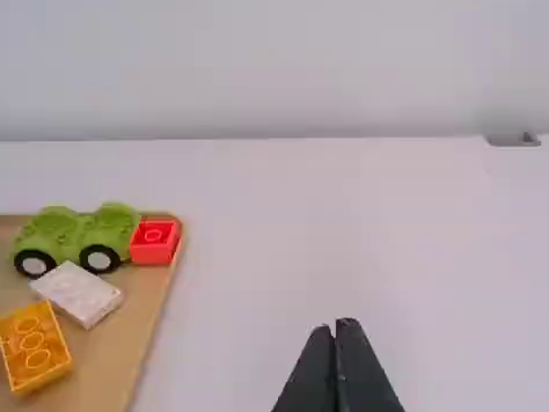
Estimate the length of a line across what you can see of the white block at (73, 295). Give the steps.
True size ≈ 3.2 cm
Endpoints: (63, 310), (90, 273)
Apparent size = sqrt((90 - 63)^2 + (310 - 273)^2) = 46 px
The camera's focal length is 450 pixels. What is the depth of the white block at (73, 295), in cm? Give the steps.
Depth = focal length * true size / apparent size = 450 * 3.2 / 46 = 31.3 cm
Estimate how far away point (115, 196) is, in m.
0.458
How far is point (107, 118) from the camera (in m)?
0.571
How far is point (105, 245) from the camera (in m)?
0.352
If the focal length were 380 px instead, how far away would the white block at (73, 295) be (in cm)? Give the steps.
Depth = focal length * true size / apparent size = 380 * 3.2 / 46 = 26.4 cm
